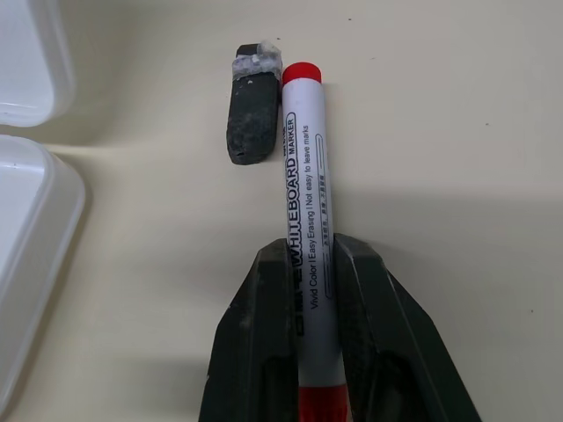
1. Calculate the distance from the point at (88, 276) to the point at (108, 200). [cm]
2.5 centimeters.
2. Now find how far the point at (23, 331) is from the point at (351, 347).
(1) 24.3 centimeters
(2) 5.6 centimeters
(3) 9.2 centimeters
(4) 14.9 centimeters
3
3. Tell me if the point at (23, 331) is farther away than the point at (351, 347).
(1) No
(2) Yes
2
